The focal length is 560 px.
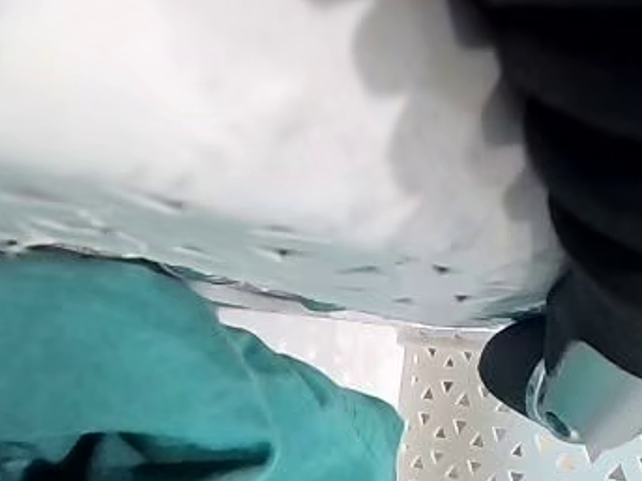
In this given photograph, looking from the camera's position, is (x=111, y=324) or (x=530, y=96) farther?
(x=111, y=324)

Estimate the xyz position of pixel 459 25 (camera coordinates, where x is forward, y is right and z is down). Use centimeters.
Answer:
(5.7, 1.4, -2.2)

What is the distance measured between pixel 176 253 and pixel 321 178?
0.030 metres

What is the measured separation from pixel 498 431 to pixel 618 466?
0.047m

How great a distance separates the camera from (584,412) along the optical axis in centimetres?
8.8

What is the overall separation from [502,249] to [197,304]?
0.165 feet

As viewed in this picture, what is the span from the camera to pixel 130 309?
89mm

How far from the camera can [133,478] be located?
0.093 meters

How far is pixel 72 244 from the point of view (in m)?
0.087

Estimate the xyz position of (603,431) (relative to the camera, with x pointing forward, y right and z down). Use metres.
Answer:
(0.090, 0.049, 0.034)

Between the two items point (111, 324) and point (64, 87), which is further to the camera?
point (111, 324)

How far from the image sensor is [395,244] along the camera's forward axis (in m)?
0.071

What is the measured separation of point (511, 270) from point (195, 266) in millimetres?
48

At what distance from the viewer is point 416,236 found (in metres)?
0.071

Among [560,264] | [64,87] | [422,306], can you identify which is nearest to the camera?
[64,87]

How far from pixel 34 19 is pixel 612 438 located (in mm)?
99

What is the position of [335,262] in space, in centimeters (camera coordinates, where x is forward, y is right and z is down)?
(8.0, 0.2, 0.3)

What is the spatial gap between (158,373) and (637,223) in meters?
0.071

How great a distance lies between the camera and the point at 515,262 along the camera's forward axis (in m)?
0.079

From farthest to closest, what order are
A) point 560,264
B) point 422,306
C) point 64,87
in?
point 422,306 > point 560,264 > point 64,87

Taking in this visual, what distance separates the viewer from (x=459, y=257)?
7.5 cm

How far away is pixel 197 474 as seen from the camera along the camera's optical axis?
9.4 cm
